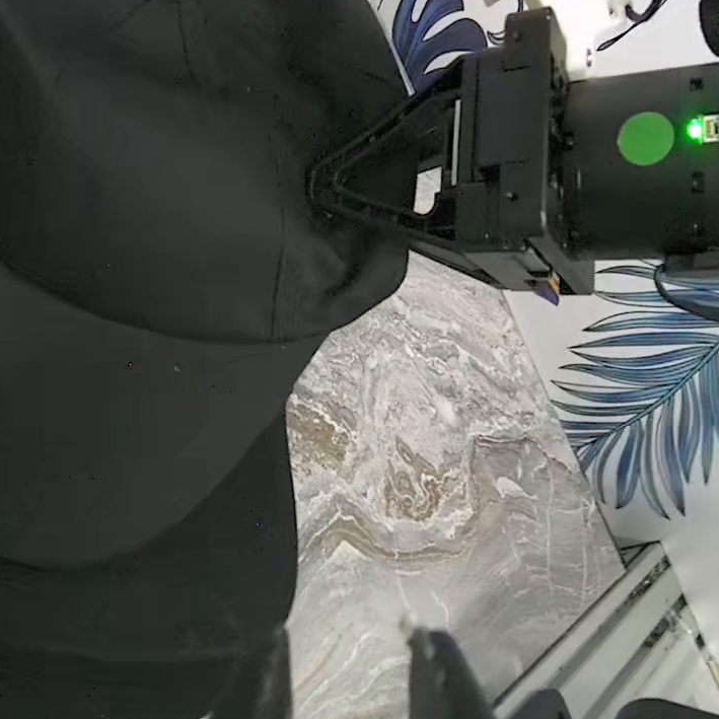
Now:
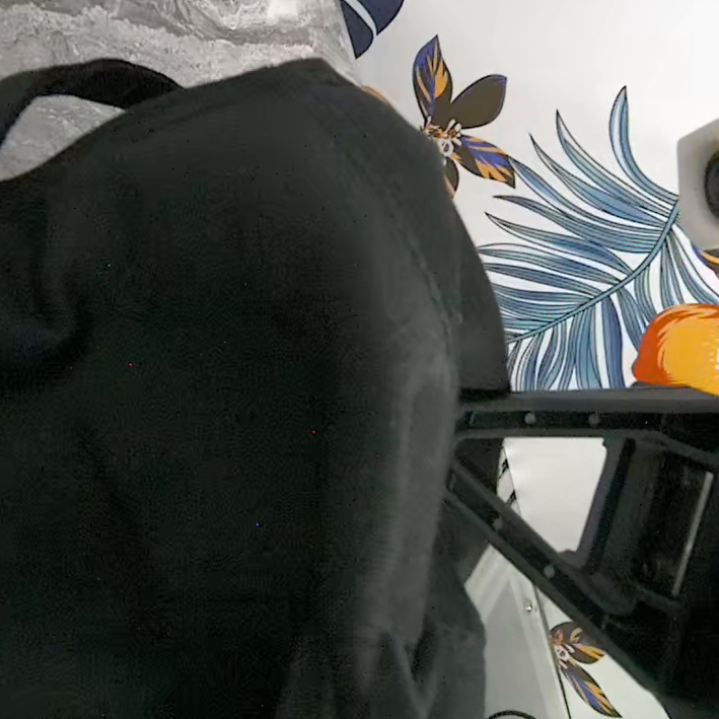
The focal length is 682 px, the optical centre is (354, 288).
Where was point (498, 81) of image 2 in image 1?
hidden
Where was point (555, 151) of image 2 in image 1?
hidden
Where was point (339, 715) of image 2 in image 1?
on the gripper
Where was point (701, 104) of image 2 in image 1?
out of view
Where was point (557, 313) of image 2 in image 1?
[679, 374]
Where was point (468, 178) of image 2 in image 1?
hidden
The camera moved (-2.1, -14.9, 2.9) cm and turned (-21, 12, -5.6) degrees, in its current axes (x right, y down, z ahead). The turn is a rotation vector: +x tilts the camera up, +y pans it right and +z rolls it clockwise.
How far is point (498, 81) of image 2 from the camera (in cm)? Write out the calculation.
Same point in image 1: hidden, so can't triangulate
Depth by eye ≈ 54.5 cm
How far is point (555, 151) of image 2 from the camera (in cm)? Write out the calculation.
Same point in image 1: hidden, so can't triangulate
Depth by eye ≈ 53.4 cm
